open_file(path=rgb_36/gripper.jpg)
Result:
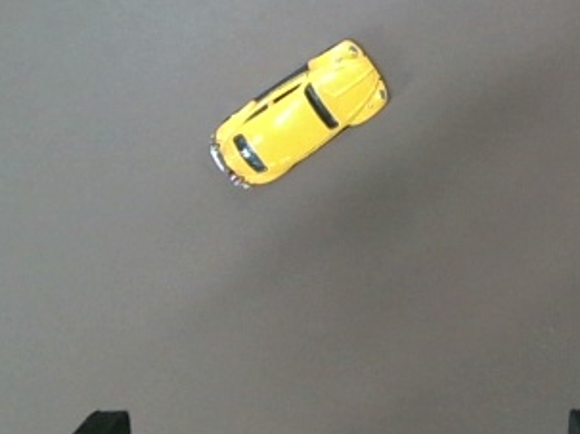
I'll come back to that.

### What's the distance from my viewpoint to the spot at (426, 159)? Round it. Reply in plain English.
Roughly 0.46 meters.

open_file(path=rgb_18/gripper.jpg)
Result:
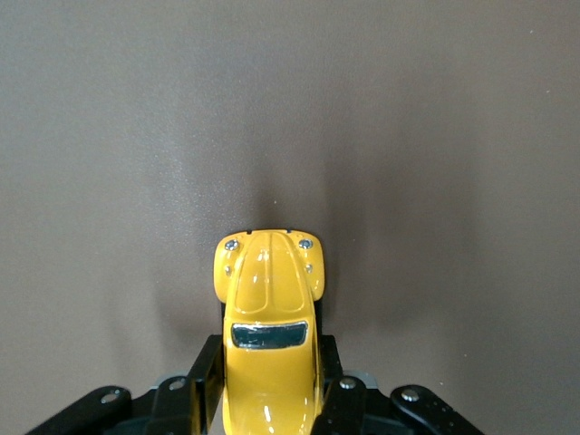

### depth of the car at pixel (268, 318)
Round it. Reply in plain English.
I'd say 0.13 meters.

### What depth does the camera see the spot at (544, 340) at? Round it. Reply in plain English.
Depth: 0.17 meters.

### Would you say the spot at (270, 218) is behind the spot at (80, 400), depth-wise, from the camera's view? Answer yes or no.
Yes.

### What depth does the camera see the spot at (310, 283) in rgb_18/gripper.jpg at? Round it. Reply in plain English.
0.15 meters or so.

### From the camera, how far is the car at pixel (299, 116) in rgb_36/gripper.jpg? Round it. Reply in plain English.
Estimated at 0.43 meters.

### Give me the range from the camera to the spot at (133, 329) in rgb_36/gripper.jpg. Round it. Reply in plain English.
It's about 0.51 meters away.

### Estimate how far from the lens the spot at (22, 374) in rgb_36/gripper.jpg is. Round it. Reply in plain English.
Roughly 0.52 meters.

